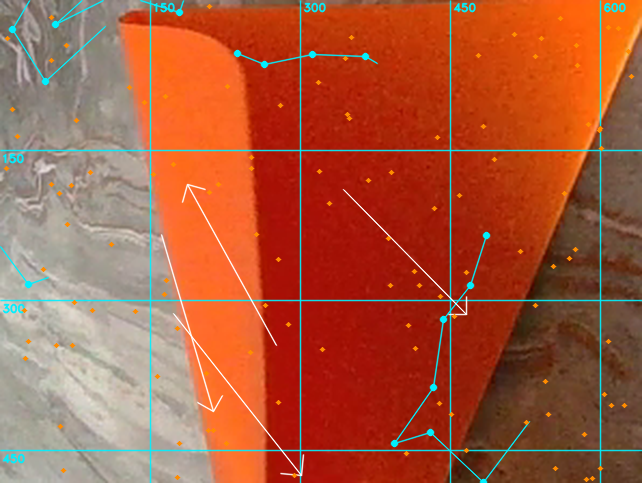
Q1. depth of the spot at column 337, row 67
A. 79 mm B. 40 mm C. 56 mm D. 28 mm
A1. A. 79 mm

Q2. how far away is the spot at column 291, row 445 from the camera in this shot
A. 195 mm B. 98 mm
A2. B. 98 mm

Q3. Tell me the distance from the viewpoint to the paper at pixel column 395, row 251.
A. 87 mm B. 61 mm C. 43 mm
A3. A. 87 mm

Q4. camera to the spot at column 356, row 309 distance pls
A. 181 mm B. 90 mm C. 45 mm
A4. B. 90 mm

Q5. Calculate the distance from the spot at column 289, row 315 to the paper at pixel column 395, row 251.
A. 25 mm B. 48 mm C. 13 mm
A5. C. 13 mm

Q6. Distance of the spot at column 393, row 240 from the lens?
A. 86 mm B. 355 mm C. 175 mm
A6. A. 86 mm

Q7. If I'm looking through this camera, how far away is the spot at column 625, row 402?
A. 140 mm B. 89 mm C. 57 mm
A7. B. 89 mm

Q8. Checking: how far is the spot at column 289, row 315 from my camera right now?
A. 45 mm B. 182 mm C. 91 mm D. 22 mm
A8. C. 91 mm

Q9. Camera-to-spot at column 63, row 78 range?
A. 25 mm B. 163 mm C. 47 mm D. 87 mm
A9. B. 163 mm

